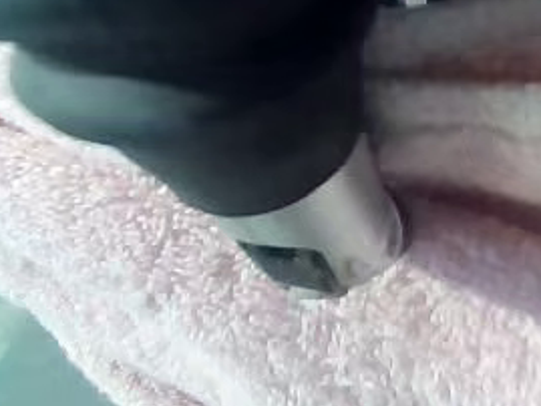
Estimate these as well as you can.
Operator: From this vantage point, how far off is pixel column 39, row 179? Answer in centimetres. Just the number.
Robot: 12.5
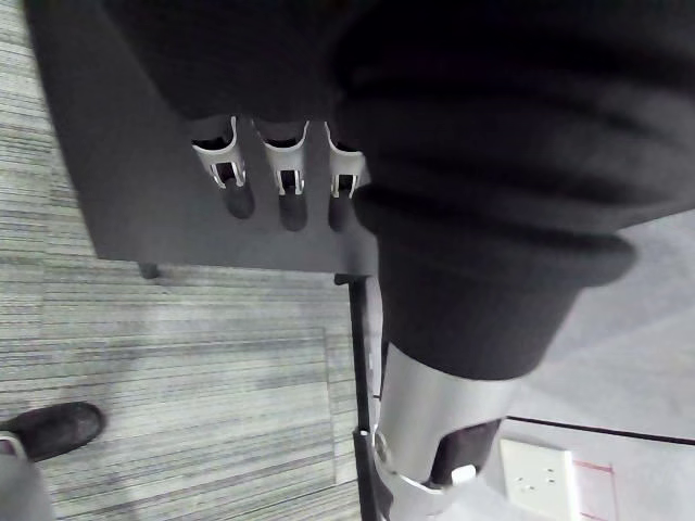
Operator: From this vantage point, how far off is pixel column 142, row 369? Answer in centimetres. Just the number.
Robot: 55.0
